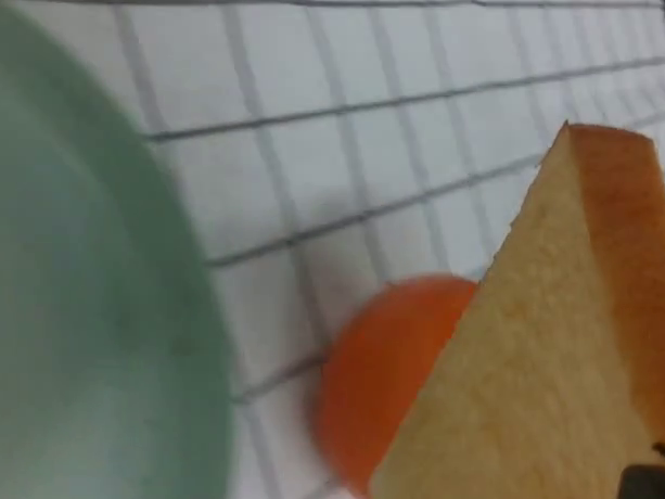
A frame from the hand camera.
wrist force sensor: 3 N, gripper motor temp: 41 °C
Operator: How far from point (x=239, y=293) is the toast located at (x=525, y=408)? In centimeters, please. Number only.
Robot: 15.7
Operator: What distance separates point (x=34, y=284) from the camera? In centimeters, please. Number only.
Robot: 24.4
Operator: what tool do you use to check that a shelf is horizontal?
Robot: A spirit level
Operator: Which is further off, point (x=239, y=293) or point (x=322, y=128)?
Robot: point (x=322, y=128)
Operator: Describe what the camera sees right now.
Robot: A close-up of a white surface with a dark grid pattern, with a rounded green item filling the left side. On the right is a piece of what looks like bread with a brown crust, partly covering a blurry orange-red round object. A bit of something dark shows at the lower right edge.
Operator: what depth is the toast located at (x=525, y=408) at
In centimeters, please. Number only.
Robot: 16.7
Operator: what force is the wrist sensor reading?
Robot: The wrist force sensor reads 3 N.
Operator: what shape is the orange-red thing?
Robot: The part that shows is rounded, like a ball.
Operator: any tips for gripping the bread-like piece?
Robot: Use a light grip, since it looks soft and could squash or tear.
